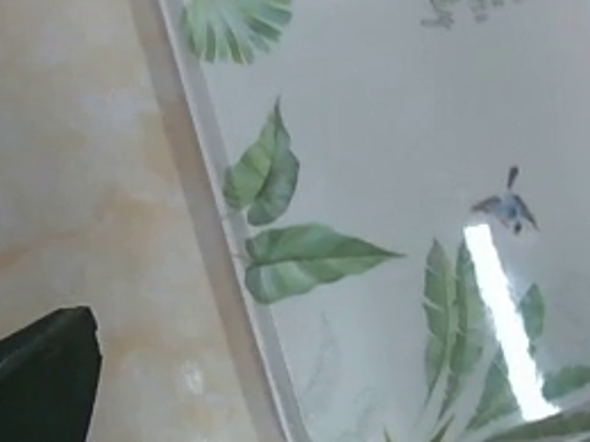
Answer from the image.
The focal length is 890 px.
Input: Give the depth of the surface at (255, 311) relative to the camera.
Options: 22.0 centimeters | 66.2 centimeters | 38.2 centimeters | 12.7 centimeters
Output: 38.2 centimeters
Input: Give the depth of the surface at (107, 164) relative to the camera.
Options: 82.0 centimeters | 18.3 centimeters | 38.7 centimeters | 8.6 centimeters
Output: 38.7 centimeters
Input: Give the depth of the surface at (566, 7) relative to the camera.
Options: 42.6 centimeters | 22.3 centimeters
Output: 42.6 centimeters
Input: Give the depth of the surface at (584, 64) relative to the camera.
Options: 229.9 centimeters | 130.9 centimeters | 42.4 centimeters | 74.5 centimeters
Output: 42.4 centimeters
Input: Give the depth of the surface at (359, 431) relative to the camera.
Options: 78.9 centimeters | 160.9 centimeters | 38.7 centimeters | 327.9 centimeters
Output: 38.7 centimeters
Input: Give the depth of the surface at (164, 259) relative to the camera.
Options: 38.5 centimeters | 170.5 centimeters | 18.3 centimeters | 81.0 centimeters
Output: 38.5 centimeters
